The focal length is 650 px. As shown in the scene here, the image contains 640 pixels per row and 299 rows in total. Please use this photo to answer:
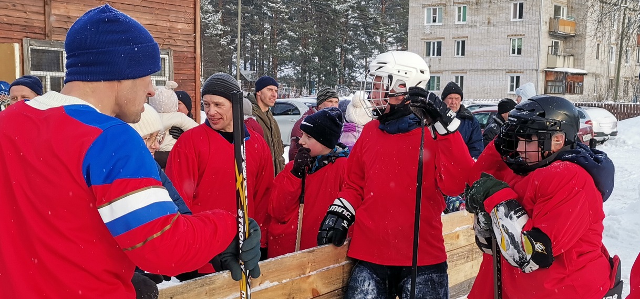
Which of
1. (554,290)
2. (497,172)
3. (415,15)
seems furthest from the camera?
(415,15)

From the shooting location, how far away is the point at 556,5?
43204mm

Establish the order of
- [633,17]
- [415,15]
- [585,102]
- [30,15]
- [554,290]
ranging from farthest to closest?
[415,15], [585,102], [633,17], [30,15], [554,290]

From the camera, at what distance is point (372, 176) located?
12.8 ft

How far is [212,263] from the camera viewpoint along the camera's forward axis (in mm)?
2759

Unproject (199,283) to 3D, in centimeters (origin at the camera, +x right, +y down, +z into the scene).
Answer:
(-54, 61, 295)

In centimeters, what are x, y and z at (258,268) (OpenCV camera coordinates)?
(-24, 47, 252)

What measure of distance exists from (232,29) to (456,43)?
15.8 meters

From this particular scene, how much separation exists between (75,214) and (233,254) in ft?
2.29

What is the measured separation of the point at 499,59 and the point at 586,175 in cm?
4275

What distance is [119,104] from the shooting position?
2181mm

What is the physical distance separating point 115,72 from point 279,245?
278 centimetres

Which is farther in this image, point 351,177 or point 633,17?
point 633,17

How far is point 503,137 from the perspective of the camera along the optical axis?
3186 millimetres

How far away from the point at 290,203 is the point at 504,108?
4.00 metres

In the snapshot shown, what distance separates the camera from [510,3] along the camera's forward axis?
4257cm

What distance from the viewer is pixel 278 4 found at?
44964mm

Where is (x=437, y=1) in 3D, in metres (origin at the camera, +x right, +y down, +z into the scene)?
(8.33, -10.41, 45.36)

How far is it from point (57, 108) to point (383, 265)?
2.26 metres

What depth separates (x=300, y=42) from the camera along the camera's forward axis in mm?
45049

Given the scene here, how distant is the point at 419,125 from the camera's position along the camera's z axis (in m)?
3.91

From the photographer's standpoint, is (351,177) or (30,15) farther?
(30,15)

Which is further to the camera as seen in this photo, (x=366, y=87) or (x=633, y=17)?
(x=633, y=17)
